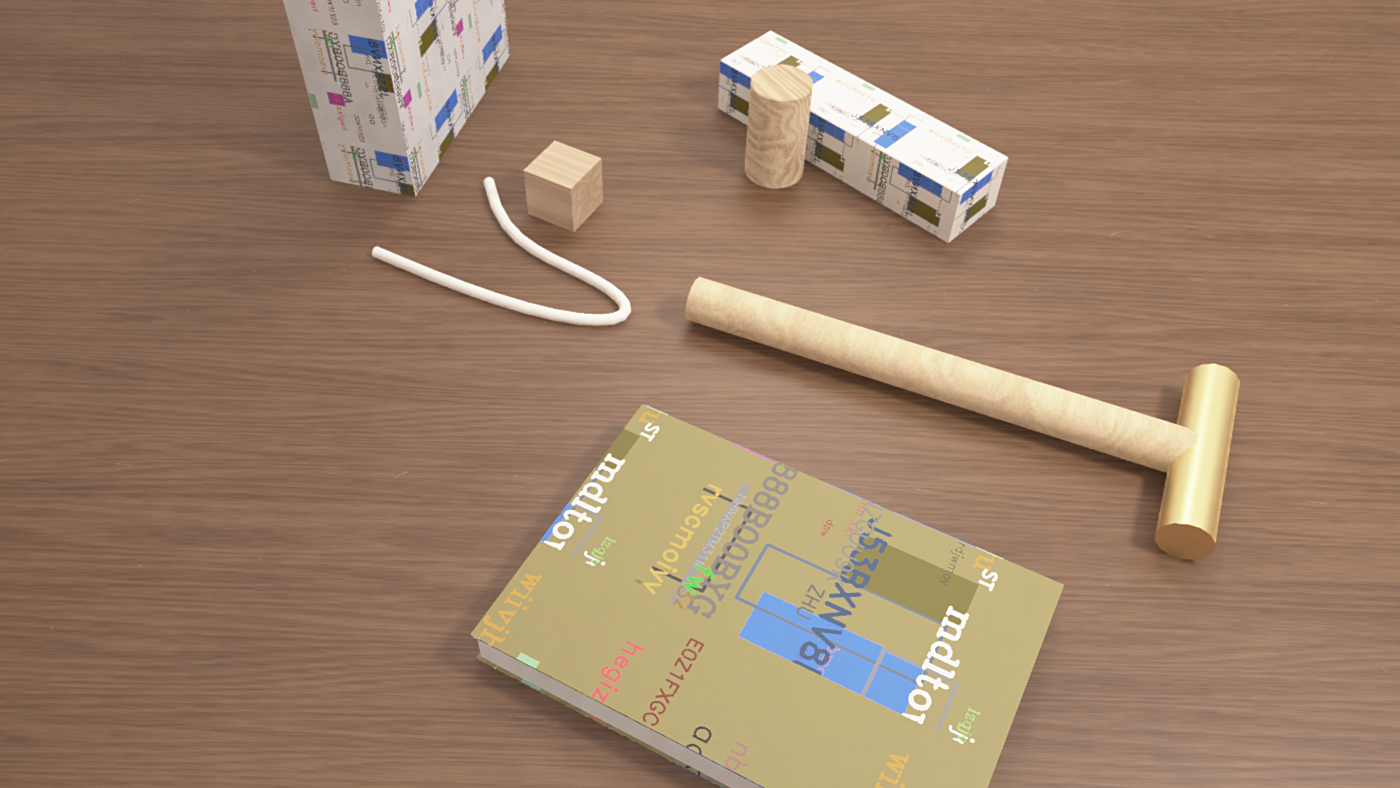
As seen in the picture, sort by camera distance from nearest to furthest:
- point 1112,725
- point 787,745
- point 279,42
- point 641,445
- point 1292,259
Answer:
point 787,745, point 1112,725, point 641,445, point 1292,259, point 279,42

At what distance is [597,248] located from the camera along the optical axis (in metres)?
0.70

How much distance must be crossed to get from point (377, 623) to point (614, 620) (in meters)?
0.11

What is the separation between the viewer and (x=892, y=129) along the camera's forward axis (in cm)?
71.8

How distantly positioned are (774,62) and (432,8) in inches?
8.60

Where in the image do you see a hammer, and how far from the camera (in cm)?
(1017,402), 59.9 cm

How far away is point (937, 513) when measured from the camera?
57.9 cm

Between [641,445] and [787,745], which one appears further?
[641,445]

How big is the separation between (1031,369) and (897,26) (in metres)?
0.34

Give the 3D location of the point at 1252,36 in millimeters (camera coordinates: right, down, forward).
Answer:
(410, -265, 868)

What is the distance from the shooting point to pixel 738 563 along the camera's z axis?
1.742 feet

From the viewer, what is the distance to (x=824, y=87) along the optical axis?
745mm

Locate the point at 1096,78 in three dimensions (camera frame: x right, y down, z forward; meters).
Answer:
(0.280, -0.223, 0.827)

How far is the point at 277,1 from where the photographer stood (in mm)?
863

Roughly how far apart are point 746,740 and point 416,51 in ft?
1.43

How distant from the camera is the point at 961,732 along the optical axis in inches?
18.93

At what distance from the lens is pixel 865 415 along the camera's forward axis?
2.029ft

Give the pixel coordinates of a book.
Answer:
(769, 622)

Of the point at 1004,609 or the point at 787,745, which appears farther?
the point at 1004,609
